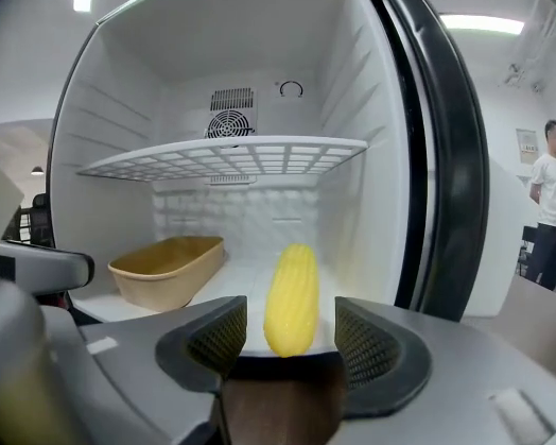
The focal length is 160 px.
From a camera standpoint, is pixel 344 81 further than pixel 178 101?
No

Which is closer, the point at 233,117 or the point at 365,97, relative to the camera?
the point at 365,97

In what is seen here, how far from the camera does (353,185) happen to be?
154mm

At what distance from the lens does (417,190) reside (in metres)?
0.09

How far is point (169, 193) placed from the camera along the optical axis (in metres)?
0.30

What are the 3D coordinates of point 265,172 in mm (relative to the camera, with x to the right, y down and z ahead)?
(-21, -84, 263)

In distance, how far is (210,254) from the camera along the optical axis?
215 mm

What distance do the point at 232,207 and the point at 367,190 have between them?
0.24 meters

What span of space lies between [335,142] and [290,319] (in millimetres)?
144

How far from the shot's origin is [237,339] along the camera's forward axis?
9.5 centimetres

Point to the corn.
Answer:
(293,297)

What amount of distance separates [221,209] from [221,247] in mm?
85

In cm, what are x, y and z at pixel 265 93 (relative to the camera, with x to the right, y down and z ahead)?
(-2.8, -25.8, 26.8)

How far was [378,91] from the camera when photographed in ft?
0.31

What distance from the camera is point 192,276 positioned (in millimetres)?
171

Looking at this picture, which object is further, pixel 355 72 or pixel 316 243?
pixel 316 243

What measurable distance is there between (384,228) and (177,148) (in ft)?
0.62

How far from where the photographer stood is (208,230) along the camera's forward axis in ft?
1.02
